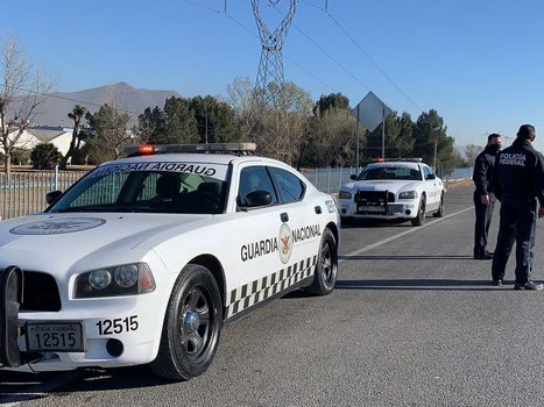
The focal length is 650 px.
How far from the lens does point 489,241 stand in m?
12.6

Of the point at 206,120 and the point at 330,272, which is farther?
the point at 206,120

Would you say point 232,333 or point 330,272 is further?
point 330,272

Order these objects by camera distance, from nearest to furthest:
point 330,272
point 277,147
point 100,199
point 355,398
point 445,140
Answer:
point 355,398
point 100,199
point 330,272
point 277,147
point 445,140

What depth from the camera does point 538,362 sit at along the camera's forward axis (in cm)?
491

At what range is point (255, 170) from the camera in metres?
5.99

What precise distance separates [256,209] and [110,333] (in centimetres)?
203

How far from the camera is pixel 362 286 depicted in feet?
25.6

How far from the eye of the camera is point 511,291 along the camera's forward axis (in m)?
7.53

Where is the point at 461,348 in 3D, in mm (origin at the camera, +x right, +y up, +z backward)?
(1527, -1166, -5250)

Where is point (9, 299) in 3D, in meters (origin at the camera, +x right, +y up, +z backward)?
(-1.49, -0.55, -3.71)

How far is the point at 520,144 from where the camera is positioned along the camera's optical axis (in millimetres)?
7664

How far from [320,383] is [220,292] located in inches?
38.1

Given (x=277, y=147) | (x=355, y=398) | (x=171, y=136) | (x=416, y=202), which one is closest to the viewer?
(x=355, y=398)

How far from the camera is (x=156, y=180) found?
18.6ft

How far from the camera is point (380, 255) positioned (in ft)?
34.2

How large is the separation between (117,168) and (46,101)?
33.7 meters

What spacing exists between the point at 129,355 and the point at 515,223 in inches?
214

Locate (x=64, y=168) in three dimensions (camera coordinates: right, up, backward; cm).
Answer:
(-1637, 281, -5146)

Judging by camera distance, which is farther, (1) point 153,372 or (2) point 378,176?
(2) point 378,176

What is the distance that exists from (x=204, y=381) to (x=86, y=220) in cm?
149

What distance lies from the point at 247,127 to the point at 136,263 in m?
47.7

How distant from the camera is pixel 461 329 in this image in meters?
5.83
